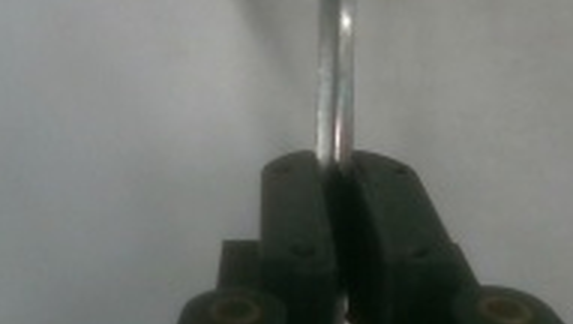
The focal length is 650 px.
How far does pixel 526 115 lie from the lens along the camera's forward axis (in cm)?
13.2

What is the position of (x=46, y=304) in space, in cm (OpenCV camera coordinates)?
(-4.8, 2.9, 13.0)

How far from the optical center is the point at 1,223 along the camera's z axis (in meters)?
0.13

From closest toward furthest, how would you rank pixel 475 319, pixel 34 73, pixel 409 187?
pixel 475 319
pixel 409 187
pixel 34 73

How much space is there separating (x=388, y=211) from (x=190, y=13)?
66 mm

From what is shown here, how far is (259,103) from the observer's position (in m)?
0.13

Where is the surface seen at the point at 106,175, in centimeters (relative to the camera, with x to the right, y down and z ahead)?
(-3.6, 0.3, 12.9)

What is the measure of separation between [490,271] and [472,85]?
38mm

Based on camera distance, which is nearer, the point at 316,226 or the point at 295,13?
the point at 316,226

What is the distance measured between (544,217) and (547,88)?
2.6 cm

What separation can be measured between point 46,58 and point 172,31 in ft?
0.08

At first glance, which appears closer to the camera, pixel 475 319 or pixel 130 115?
pixel 475 319

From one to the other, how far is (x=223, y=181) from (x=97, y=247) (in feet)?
0.09

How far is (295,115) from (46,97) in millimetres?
49

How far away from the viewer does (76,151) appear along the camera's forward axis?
0.422 ft

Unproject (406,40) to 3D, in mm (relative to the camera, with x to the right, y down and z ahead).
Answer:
(24, -24, 130)

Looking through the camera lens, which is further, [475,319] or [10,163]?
[10,163]

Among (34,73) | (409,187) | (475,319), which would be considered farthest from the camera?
(34,73)

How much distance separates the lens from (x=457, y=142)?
0.13 metres

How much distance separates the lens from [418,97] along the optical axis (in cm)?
13.1

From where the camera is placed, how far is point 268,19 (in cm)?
12.9

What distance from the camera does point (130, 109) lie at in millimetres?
129

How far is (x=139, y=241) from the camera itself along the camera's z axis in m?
0.13
